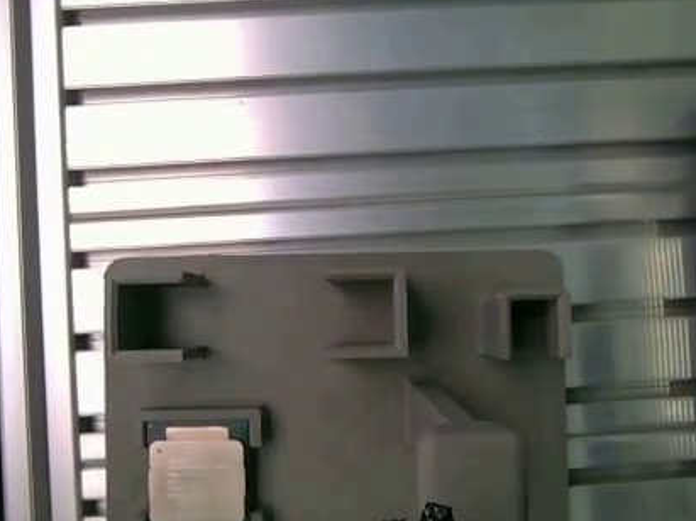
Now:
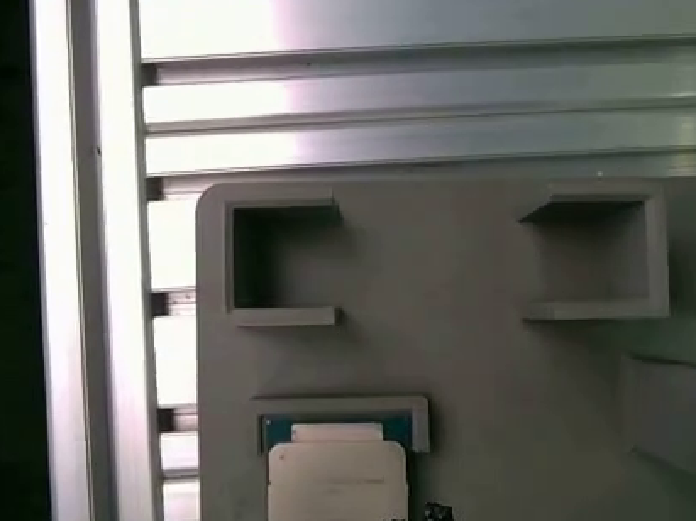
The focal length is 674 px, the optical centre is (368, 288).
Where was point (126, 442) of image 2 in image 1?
[56, 442]
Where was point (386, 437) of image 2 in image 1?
[231, 437]
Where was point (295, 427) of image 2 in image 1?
[168, 429]
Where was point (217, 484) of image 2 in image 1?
[117, 472]
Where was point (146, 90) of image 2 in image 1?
[71, 190]
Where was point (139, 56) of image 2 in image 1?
[66, 166]
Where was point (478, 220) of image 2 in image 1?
[303, 284]
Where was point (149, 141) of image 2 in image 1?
[73, 226]
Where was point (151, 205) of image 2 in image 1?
[74, 272]
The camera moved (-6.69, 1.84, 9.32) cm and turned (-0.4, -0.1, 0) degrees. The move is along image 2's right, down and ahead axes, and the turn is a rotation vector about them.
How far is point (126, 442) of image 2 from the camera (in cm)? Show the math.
Same point in image 1: (56, 442)
Lens distortion: small
With the camera's turn undone = (56, 442) rotated by (0.4, 0.1, 0) degrees = (58, 437)
Shift in x = 58 - 126 = -68 px
Pixels from centre = 58 - 368 = -310 px
Depth = (focal length * move right - pixels from centre * move ahead) / shift = (674 * (-6.69) - (-310) * 9.32) / (-68) = (-4509.06 - (-2889.2)) / (-68) = -1619.86 / (-68) = 23.8 cm
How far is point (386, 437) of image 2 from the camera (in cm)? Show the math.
Same point in image 1: (231, 437)
Lens distortion: small
With the camera's turn undone = (231, 437) rotated by (0.4, 0.1, 0) degrees = (232, 432)
Shift in x = 232 - 386 = -154 px
Pixels from centre = 232 - 368 = -136 px
Depth = (focal length * move right - pixels from centre * move ahead) / shift = (674 * (-6.69) - (-136) * 9.32) / (-154) = (-4509.06 - (-1267.52)) / (-154) = -3241.54 / (-154) = 21.0 cm
